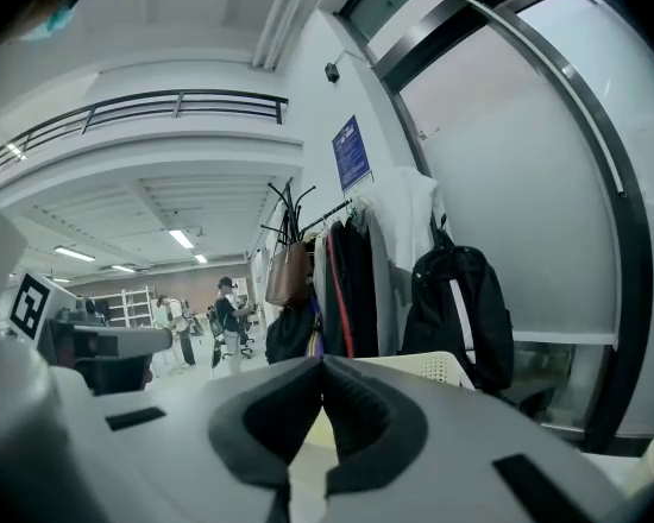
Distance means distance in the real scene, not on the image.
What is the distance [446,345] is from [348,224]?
644 millimetres

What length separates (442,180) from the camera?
0.942 m

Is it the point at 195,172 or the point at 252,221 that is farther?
the point at 252,221

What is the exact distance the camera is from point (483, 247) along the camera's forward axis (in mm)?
789

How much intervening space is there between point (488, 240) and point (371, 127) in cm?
90.0

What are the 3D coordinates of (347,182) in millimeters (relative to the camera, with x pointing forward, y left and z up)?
(1170, -142, 537)

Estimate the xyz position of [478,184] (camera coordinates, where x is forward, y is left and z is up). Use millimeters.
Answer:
(766, -809, 418)

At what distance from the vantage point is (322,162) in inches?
55.86

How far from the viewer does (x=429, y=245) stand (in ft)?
1.930

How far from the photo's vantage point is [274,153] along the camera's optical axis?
5.445 ft

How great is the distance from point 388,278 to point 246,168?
5.740ft

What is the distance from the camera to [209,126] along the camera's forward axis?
1289mm

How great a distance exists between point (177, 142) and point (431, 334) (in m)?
2.256

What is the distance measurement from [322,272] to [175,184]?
7.993ft

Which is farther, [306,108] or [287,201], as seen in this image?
[306,108]

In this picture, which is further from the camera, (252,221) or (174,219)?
(252,221)

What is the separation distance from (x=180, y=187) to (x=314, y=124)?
192.0 cm

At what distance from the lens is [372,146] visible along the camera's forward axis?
93.8 centimetres

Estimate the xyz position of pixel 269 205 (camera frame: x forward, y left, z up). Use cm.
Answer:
(283.6, 94.6, 94.0)

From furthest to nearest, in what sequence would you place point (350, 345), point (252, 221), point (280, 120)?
point (252, 221) > point (280, 120) > point (350, 345)

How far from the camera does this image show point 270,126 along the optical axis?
159.3cm

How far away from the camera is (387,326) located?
1.984 ft

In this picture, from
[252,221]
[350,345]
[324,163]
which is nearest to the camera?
[350,345]
